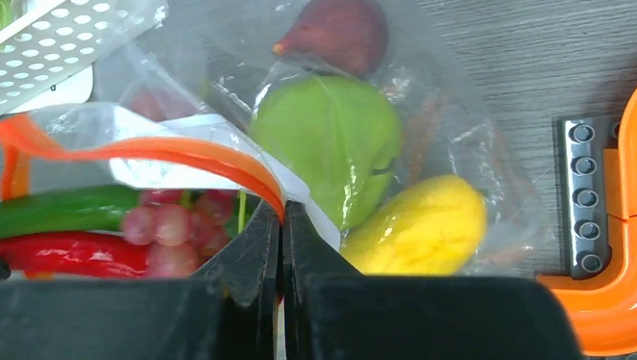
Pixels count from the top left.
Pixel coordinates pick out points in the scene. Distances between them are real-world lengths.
How far are the point at column 436, row 166 and the point at column 343, row 260 from each other? No need to be exact.
=> Approx. 160 millimetres.
Of the point at column 343, row 260 and the point at column 436, row 166, which sits deeper in the scene?
=> The point at column 436, row 166.
Which object, the point at column 306, row 248 or the point at column 348, row 141, has more distance to the camera?
=> The point at column 348, row 141.
distance from the point at column 348, row 141 to the point at column 611, row 33? No need to be exact.
=> Approx. 141 millimetres.
In this picture, how far from the camera is the point at column 536, row 61? No need to be exact.
=> Approx. 223 millimetres.
Depth estimate for the point at column 611, row 33, please. No need to be exact.
=> Approx. 214 millimetres.
From the camera, how far is the point at column 579, row 247? No need to be exact.
=> Approx. 219 millimetres.
Measure how far the point at column 536, row 61 and the point at column 306, row 248 are from each other. No need to be exact.
=> Approx. 188 millimetres.
